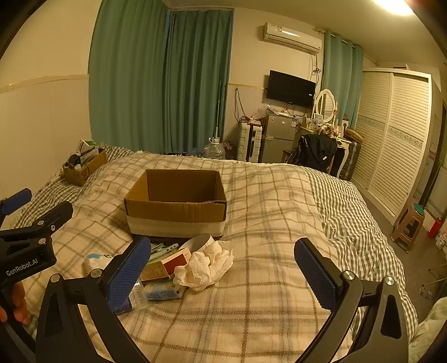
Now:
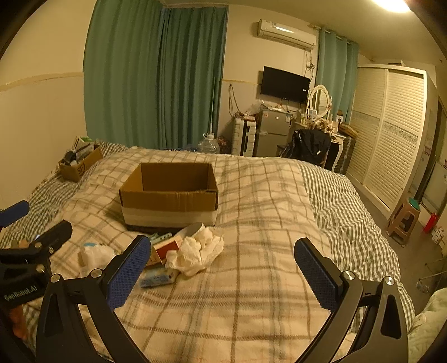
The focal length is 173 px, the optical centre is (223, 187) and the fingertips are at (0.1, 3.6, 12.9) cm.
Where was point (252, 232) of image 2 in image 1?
[261, 245]
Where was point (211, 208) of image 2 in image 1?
[219, 219]
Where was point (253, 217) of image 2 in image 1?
[262, 228]
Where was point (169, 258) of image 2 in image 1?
[177, 274]
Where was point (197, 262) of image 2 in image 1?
[206, 279]
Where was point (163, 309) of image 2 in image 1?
[171, 324]
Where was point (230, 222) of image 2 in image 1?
[238, 233]
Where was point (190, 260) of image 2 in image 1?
[199, 278]
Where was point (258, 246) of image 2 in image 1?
[268, 260]
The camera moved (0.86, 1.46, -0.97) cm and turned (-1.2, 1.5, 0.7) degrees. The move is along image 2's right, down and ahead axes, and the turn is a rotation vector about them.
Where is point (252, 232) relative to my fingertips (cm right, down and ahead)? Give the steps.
In image 1: (261, 245)
Lens distortion: small
Without the rotation = (261, 245) rotated by (1.2, -1.5, -0.7) degrees = (257, 240)
Disparity in y = 240 - 232 = 8 px, too small to triangulate
Depth ≈ 30.3 cm
Right of the camera ≈ 5.3 cm
Down from the camera ≈ 8.2 cm
From the fingertips = (right, down, depth) - fingertips = (5.3, 8.2, 30.3) - (0.1, 3.6, 12.9) = (5.2, 4.6, 17.4) cm
Between the fingers? no
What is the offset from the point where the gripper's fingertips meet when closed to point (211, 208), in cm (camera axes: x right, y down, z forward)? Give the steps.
In image 1: (219, 219)
Lens distortion: small
Without the rotation = (219, 219) rotated by (1.2, -1.5, -0.7) degrees = (215, 215)
Disparity in y = 215 - 208 = 7 px, too small to triangulate
Depth ≈ 37.2 cm
Right of the camera = (x - centre x) × depth / focal length = (211 - 223) × 37.2 / 173 = -2.6 cm
Down from the camera = (y - centre y) × depth / focal length = (208 - 187) × 37.2 / 173 = 4.5 cm
From the fingertips = (right, down, depth) - fingertips = (-2.6, 4.5, 37.2) - (0.1, 3.6, 12.9) = (-2.7, 0.9, 24.3) cm
Between the fingers? no
